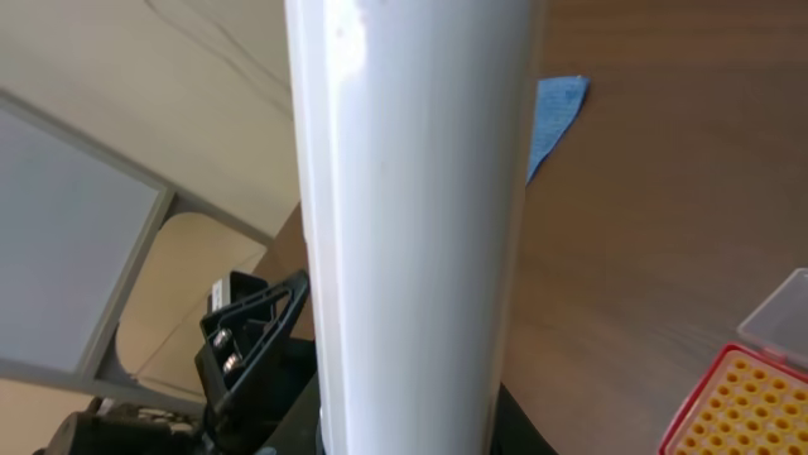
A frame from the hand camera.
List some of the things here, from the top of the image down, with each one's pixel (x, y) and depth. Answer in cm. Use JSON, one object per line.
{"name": "blue cloth", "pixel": [559, 101], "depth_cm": 50.3}
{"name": "whiteboard", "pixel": [72, 221], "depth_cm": 118.2}

